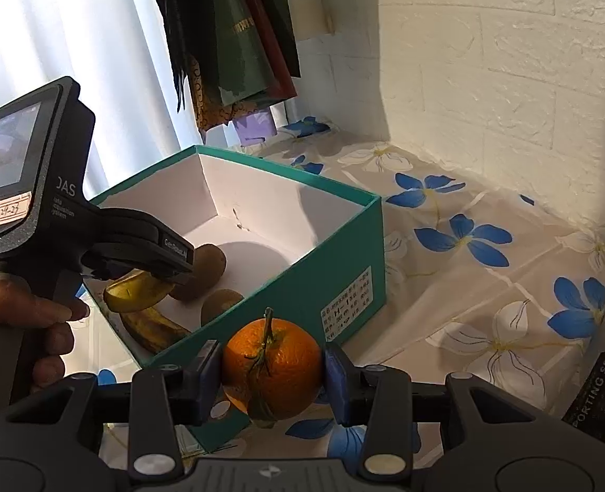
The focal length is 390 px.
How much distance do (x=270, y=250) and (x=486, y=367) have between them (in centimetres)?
26.6

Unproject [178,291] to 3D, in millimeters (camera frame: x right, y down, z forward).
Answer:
(-128, 47, 389)

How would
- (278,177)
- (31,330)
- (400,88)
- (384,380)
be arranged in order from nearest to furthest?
(384,380)
(31,330)
(278,177)
(400,88)

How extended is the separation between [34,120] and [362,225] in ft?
0.724

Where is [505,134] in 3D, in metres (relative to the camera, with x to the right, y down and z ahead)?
(0.253, -0.138, 0.425)

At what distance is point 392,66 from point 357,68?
0.078m

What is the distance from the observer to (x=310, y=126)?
72.6 centimetres

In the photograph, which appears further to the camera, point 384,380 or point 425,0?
point 425,0

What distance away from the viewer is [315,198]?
35.2 centimetres

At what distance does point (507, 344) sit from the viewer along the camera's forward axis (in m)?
0.286

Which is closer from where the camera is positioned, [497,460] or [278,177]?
[497,460]

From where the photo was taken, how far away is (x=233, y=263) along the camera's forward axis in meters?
0.442

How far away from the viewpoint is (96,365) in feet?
1.115

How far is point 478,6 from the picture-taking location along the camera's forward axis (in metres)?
0.357

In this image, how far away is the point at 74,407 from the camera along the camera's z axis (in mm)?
66

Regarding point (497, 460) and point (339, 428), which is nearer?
point (497, 460)

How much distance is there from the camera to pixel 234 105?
0.528m

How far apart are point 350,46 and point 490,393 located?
606 millimetres

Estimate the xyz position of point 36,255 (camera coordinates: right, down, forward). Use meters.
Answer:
(-0.125, 0.004, 0.154)

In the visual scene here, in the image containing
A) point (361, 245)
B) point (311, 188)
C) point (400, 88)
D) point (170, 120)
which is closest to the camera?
point (361, 245)

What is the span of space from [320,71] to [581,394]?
63.9 centimetres

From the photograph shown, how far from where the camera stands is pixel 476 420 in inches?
2.62

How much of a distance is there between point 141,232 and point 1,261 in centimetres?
7.8
